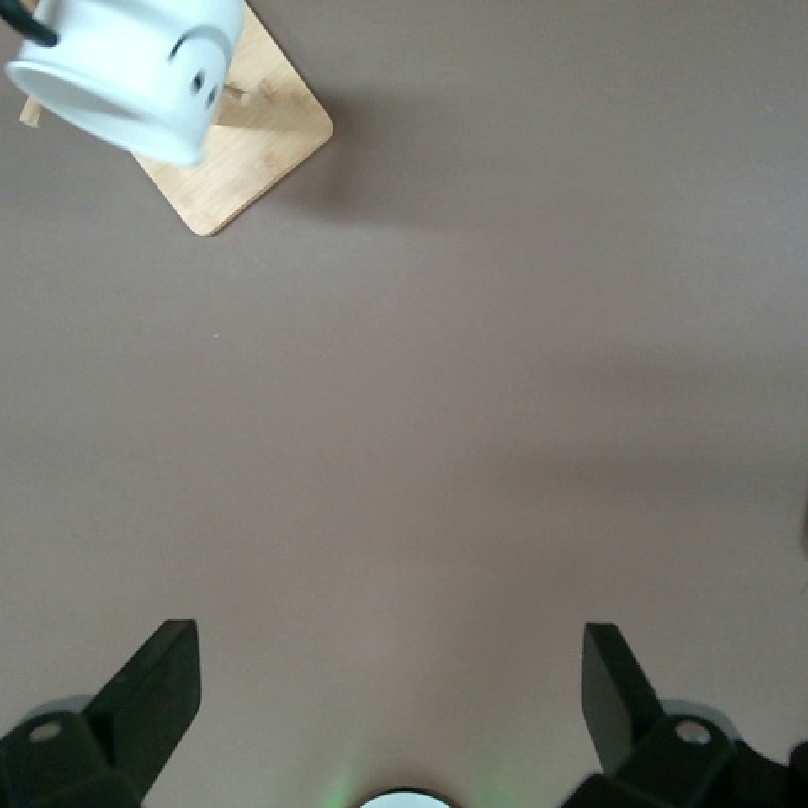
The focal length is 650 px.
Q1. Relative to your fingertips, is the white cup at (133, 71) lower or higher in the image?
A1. higher

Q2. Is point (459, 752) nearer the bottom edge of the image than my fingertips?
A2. yes

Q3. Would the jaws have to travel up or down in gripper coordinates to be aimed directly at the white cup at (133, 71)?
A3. up

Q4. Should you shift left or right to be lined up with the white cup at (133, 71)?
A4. left

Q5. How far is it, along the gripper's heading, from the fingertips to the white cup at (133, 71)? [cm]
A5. 15.3 cm

